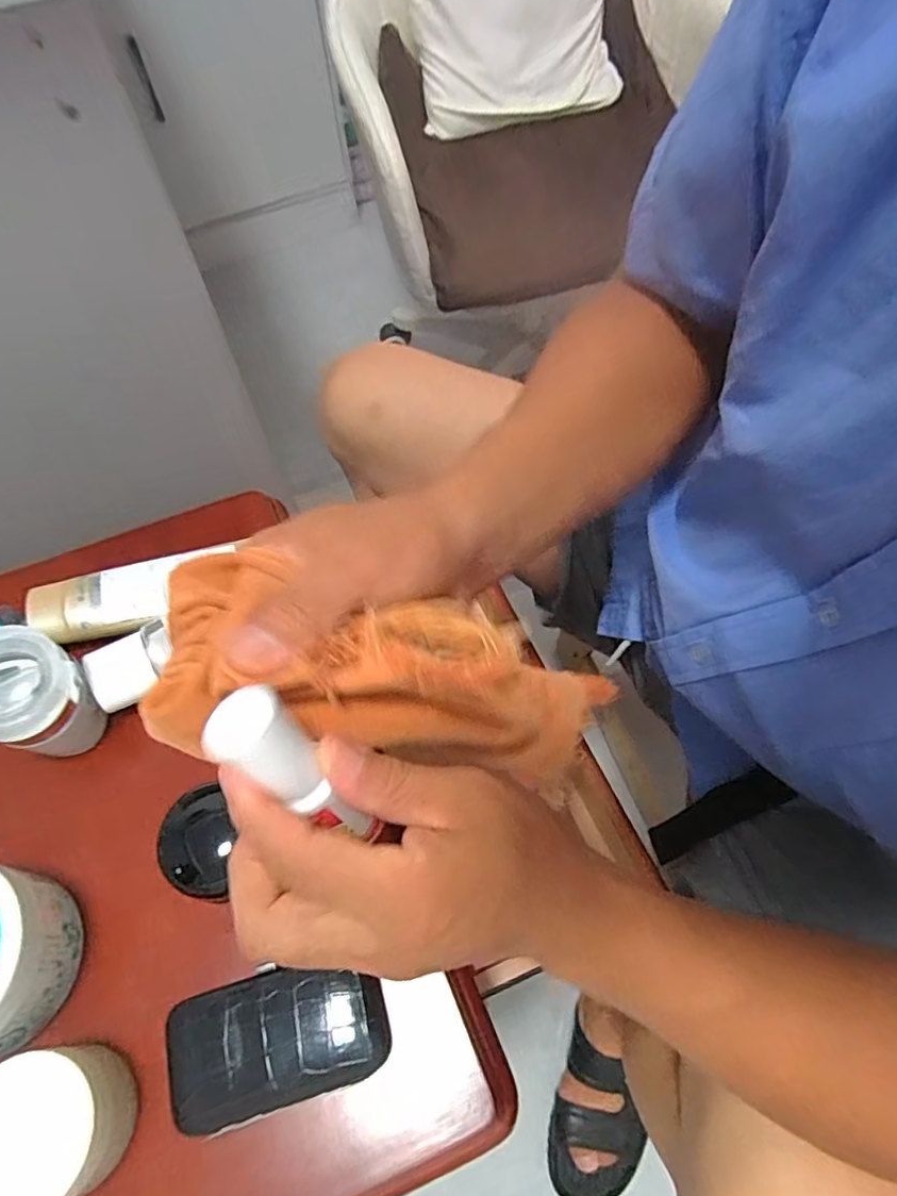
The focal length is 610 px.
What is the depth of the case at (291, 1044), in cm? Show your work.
Edge pixels: (168, 1079), (384, 1003)
Actual size ≈ 11.9 cm
Size in the image = √((384 - 168)² + (1079 - 1003)²) = 229 px
Distance = focal length · actual size / size in the image = 610 · 11.9 / 229 = 31.7 cm
